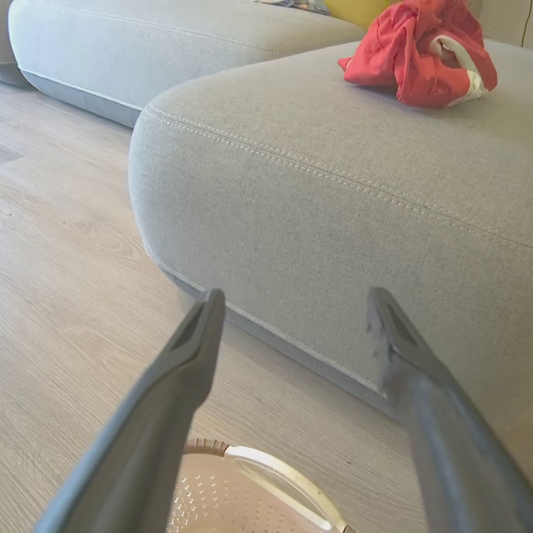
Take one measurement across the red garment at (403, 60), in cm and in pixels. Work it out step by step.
True size ≈ 15.9 cm
Edges: (347, 80), (481, 34)
Apparent size = √((481 − 347)² + (80 − 34)²) = 142 px
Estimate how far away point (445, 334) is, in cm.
31.9
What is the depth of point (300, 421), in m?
0.496
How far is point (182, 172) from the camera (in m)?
0.412
